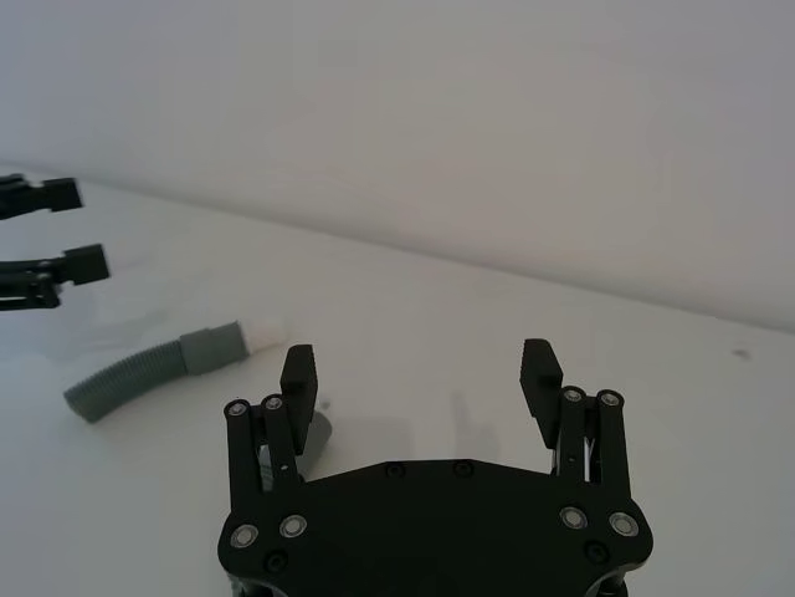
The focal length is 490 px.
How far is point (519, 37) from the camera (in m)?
0.319
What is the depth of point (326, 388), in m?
0.312
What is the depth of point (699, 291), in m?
0.367
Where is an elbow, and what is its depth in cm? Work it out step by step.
Pixel: (155, 371)
Edges: (159, 344), (174, 380)
Size in the image = sqrt((174 - 159)^2 + (380 - 344)^2) = 39 px
Actual size ≈ 2.5 cm
Depth = focal length * actual size / size in the image = 490 * 2.5 / 39 = 31.4 cm
